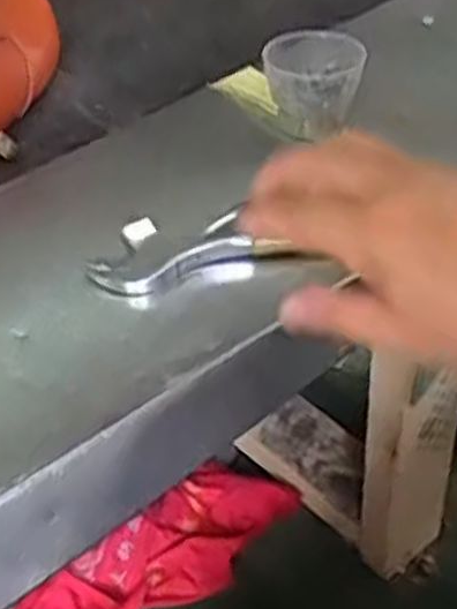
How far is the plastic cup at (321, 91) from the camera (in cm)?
59.6
